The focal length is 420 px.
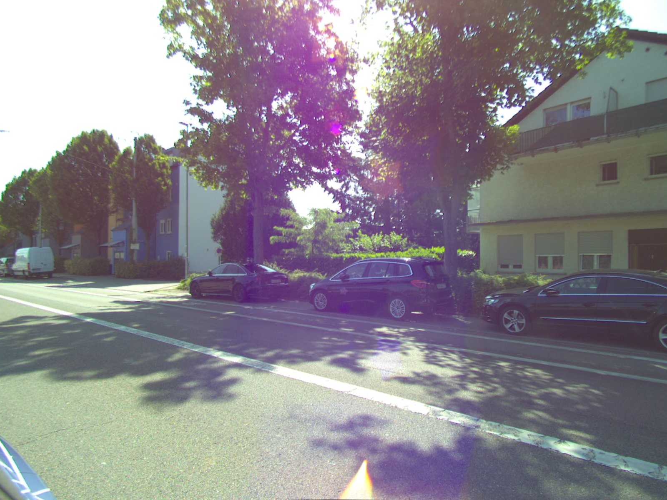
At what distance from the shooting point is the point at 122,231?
36.0m

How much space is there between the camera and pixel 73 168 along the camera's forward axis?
124 feet

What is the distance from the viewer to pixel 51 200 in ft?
128

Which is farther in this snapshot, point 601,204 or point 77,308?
point 601,204

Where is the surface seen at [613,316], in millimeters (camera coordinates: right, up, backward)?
(5209, -1209, -7690)

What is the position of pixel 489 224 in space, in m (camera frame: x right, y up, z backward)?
(7.17, 1.13, -18.99)

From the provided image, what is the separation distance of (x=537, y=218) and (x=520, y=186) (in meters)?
2.32

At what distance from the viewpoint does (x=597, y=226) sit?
16706mm

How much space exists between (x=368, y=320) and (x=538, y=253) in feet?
36.5

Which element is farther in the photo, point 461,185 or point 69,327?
point 461,185

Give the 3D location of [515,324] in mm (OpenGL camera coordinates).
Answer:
(3888, -1544, -8857)

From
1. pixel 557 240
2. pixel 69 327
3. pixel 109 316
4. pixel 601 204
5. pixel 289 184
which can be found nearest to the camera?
pixel 69 327

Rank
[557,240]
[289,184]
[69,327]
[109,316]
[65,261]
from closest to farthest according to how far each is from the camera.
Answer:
[69,327] → [109,316] → [557,240] → [289,184] → [65,261]

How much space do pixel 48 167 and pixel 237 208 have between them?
945 inches

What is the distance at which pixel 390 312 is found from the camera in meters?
11.0

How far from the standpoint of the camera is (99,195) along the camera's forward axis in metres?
37.6

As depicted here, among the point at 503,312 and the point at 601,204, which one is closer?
the point at 503,312

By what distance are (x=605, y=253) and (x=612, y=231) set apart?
0.88 meters

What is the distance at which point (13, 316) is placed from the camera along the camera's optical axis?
10714 millimetres

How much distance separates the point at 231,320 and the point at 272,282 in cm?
487

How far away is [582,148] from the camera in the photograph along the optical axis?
53.9 ft

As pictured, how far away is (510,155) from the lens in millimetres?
11515

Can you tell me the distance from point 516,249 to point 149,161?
2677 cm
